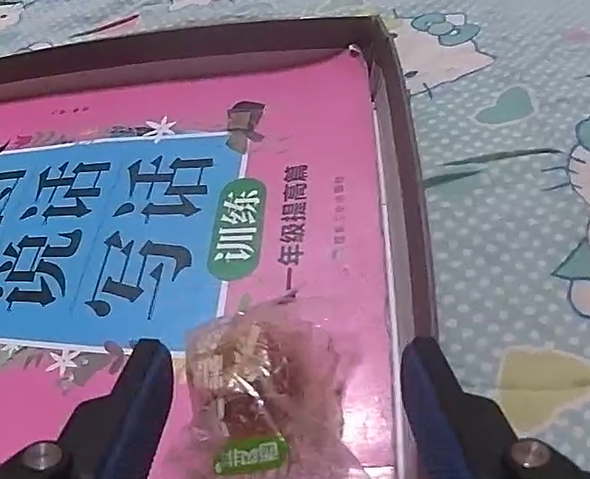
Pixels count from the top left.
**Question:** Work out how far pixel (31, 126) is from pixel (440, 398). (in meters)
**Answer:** 0.27 meters.

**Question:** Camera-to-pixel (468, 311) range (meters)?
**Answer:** 0.18 meters.

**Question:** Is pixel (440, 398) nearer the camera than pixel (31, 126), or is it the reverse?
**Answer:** Pixel (440, 398).

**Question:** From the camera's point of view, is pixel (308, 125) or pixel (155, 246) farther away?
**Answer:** Pixel (308, 125).

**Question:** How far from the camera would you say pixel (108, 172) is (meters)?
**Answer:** 0.24 meters.

